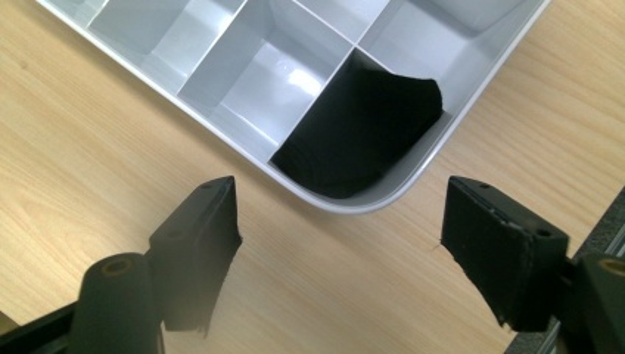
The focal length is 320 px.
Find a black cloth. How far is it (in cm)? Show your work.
Position in the image: (376, 108)
Edges: (323, 93), (394, 161)
Size in the image = √((394 − 323)² + (161 − 93)²) = 98 px
Real size ≈ 6.0 cm
Distance = focal length × real size ÷ size in the image = 320 × 6.0 ÷ 98 = 19.6 cm
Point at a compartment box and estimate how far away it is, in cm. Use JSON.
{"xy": [242, 59], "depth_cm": 21.0}
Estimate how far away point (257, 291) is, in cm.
22.6
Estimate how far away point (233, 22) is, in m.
0.172
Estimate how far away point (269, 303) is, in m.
0.226
